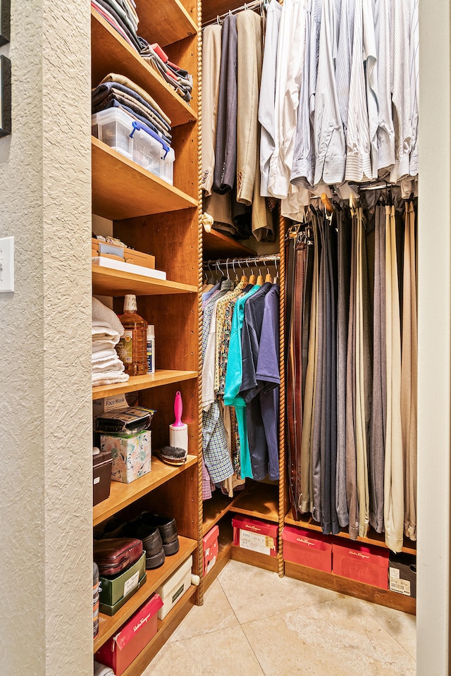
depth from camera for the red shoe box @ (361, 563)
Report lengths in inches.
About 59.1 in
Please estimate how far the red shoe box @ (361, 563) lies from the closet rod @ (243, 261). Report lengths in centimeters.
About 122.0 cm
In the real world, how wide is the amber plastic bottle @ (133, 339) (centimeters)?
About 8.4 cm
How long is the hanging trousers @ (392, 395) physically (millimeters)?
About 1167 mm
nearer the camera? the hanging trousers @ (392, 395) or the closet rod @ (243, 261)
The hanging trousers
